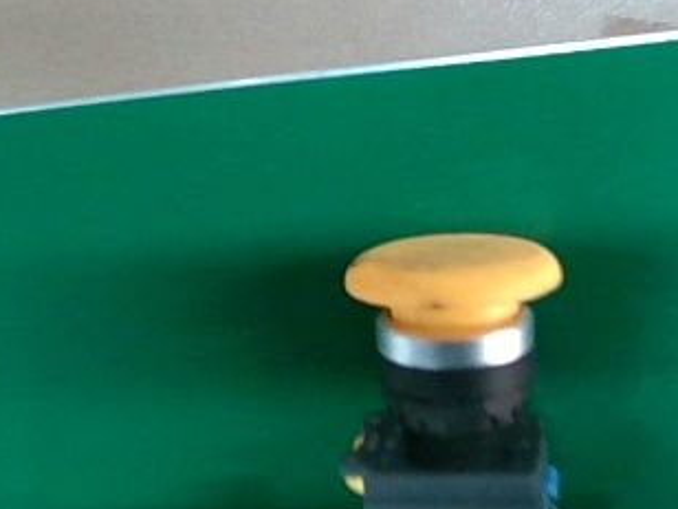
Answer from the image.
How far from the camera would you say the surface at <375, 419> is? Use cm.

~16.2 centimeters

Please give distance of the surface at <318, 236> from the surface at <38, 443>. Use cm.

~7.8 centimeters

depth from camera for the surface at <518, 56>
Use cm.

~16.1 centimeters

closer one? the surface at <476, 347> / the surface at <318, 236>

the surface at <476, 347>

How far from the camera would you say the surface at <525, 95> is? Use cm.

~16.2 centimeters

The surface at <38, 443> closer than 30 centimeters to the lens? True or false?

true

